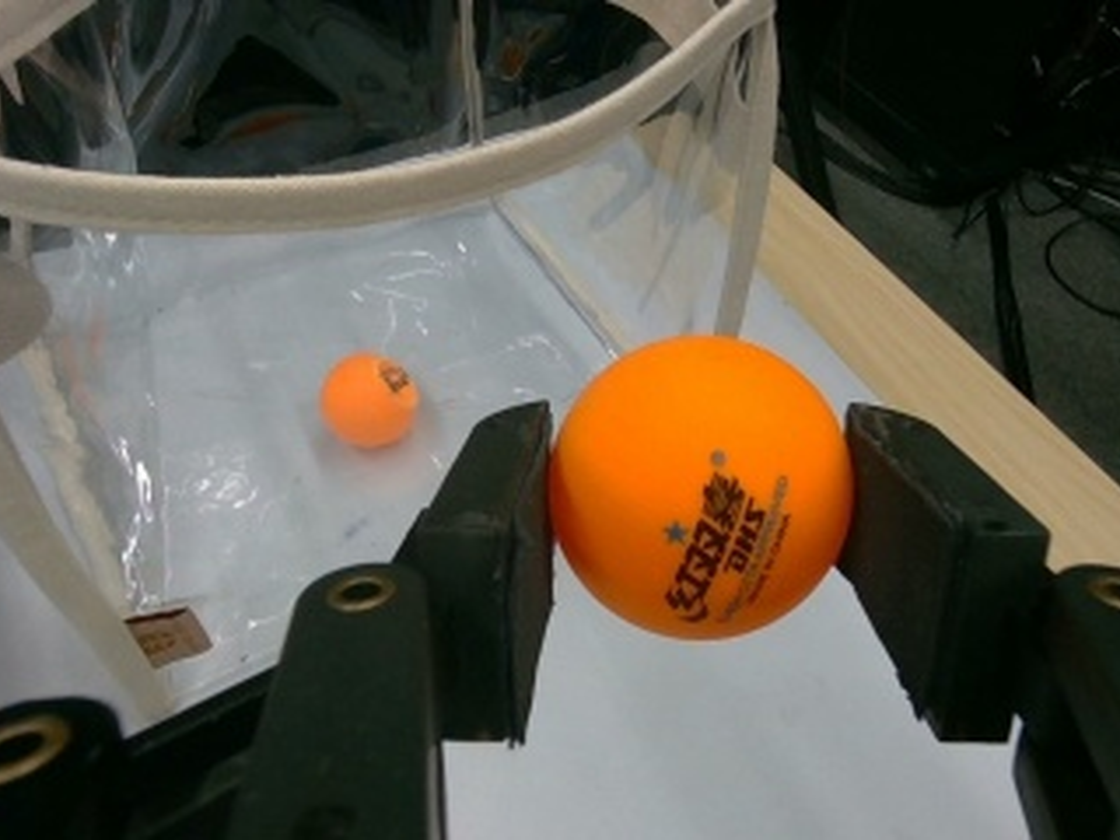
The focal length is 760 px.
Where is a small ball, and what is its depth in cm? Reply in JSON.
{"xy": [369, 400], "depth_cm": 31.7}
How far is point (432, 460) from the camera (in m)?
0.343
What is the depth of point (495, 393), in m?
0.369
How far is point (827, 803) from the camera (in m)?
0.278
